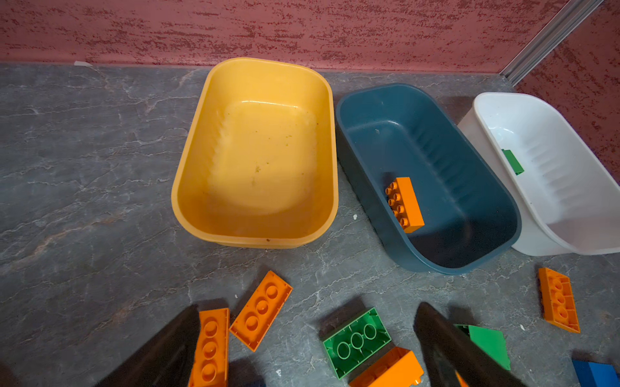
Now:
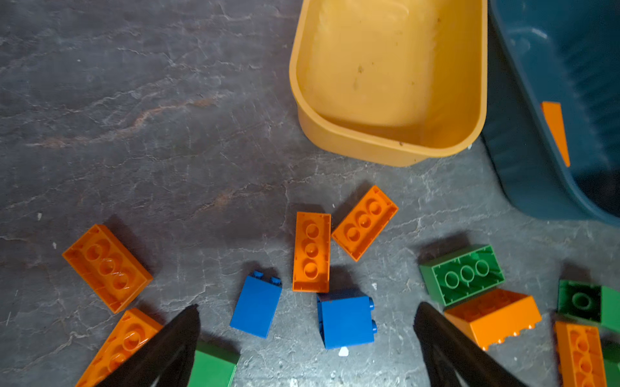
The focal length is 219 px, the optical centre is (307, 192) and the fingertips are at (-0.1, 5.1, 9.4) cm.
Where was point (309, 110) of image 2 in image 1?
[187, 225]
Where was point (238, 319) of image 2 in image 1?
out of view
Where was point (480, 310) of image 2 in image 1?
[375, 375]
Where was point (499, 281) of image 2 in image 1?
[386, 341]
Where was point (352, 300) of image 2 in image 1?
out of view
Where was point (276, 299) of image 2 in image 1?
out of view
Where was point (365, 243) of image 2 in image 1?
[263, 330]
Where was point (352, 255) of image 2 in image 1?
[250, 345]
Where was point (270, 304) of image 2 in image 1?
out of view
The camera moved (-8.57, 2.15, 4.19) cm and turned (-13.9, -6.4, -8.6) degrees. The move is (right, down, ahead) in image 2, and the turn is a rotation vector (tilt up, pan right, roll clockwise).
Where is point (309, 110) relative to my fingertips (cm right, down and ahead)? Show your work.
Match in image 1: (187, 225)
Lens distortion: small
Without the rotation = (187, 225) rotated by (13.9, 6.4, 8.6) degrees = (217, 156)
Shift in x = 217 - 309 = -92 px
Pixels from centre = 217 - 307 = -90 px
Depth = (focal length * move right - pixels from centre * move ahead) / shift = (219 * (-8.57) - (-90) * 4.19) / (-92) = (-1876.83 - (-377.1)) / (-92) = -1499.73 / (-92) = 16.3 cm
Right of the camera ≈ 0.1 cm
Down from the camera ≈ -5.7 cm
Offset = (right, down, depth) - fingertips = (0.1, -5.7, 16.3) - (-0.1, 5.1, 9.4) = (0.2, -10.8, 6.9) cm
Between the fingers? no
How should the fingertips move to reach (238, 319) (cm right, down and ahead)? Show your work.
Match in image 1: out of view, so can't triangulate
Depth ≈ 17.7 cm
Right of the camera ≈ -5.6 cm
Down from the camera ≈ 9.6 cm
Offset = (right, down, depth) - fingertips = (-5.6, 9.6, 17.7) - (-0.1, 5.1, 9.4) = (-5.5, 4.5, 8.3) cm
Between the fingers? no
